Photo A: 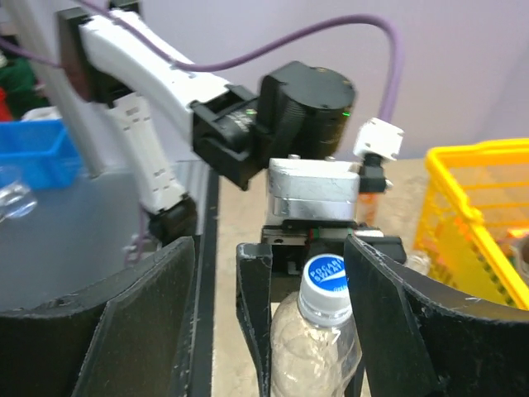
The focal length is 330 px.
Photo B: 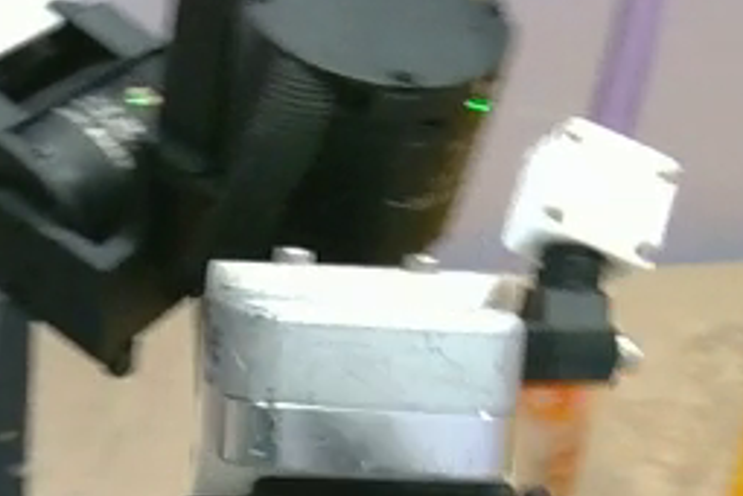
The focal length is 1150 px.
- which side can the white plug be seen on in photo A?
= right
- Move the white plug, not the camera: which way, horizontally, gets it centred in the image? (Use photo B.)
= left
